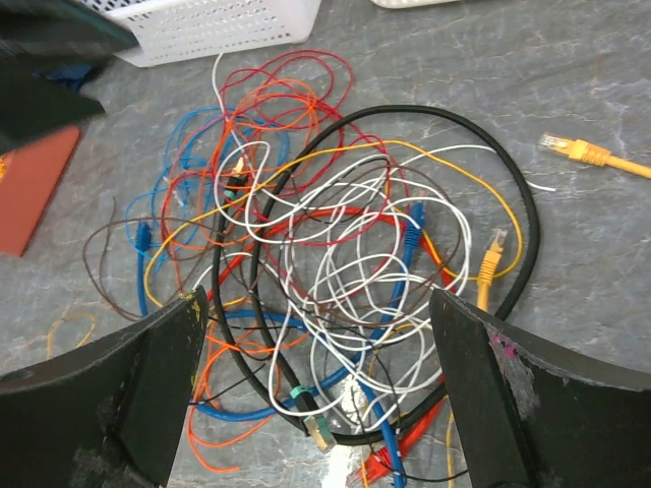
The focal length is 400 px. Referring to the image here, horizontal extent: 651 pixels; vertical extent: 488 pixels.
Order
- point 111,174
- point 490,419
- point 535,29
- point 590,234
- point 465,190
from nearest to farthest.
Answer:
1. point 490,419
2. point 590,234
3. point 465,190
4. point 535,29
5. point 111,174

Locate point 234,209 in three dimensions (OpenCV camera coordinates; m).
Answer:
(-0.085, -0.033, 0.379)

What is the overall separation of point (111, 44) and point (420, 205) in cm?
21.9

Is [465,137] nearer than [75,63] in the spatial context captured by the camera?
No

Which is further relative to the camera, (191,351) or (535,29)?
(535,29)

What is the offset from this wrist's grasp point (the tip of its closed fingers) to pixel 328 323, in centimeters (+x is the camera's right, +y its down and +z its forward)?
(0.5, 3.8, 14.9)

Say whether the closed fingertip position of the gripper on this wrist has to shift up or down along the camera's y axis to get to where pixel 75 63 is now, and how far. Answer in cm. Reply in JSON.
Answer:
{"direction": "up", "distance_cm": 11.9}

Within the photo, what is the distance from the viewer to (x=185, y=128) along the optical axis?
1.523ft

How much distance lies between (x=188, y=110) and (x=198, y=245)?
0.190m

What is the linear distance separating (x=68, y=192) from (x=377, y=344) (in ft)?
1.526

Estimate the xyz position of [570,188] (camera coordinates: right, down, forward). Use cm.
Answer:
(17.1, -3.9, 27.3)

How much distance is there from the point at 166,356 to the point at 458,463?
0.674 ft

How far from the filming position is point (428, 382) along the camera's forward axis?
0.240m

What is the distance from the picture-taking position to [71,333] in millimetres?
413

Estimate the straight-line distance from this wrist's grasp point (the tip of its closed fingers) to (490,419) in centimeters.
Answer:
7.1

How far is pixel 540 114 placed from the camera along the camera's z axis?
301mm

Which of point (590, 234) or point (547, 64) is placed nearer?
point (590, 234)

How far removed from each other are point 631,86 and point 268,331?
12.50 inches

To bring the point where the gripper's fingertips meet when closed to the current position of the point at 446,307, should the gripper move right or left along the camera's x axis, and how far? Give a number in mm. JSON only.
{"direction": "right", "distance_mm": 43}

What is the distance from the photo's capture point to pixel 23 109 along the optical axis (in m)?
0.270

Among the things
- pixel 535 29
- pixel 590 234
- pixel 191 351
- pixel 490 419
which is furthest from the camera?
pixel 535 29

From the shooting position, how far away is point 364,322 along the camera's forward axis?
263mm

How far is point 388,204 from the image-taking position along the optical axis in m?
0.320

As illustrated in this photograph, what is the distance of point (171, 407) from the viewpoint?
0.370 feet

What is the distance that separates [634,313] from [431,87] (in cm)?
23.2

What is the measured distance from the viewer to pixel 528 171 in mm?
289

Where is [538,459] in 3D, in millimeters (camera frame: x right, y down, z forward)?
(42, 42, 77)
